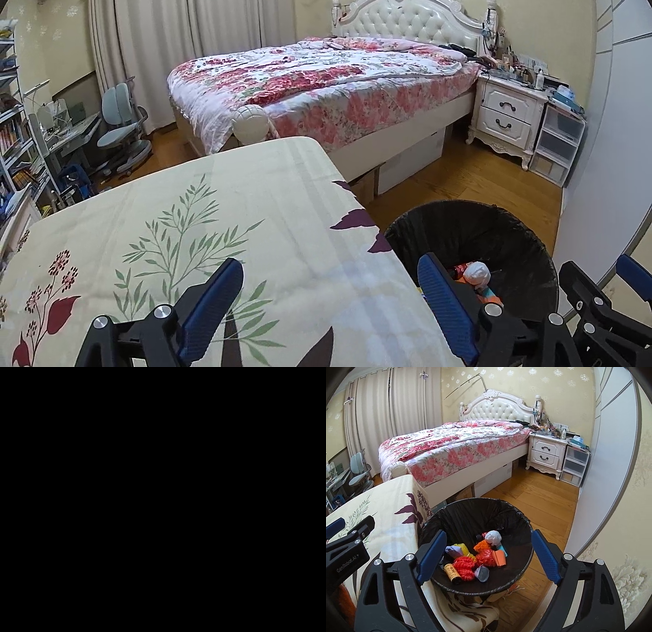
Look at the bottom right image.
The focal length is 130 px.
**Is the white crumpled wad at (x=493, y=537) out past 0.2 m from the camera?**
Yes

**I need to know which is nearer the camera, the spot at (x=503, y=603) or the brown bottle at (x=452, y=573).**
brown bottle at (x=452, y=573)

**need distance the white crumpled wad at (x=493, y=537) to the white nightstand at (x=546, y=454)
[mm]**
1543

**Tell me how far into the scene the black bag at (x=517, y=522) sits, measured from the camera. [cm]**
32.3

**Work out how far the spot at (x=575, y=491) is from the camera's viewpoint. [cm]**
136.1

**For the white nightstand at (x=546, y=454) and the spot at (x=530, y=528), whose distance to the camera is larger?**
white nightstand at (x=546, y=454)

